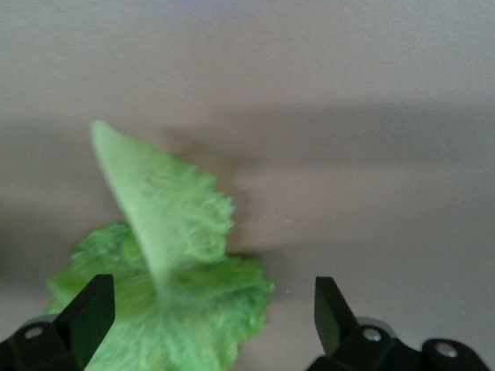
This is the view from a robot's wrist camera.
[INFO] end effector tip to the lettuce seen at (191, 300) distance: 0.6 inches
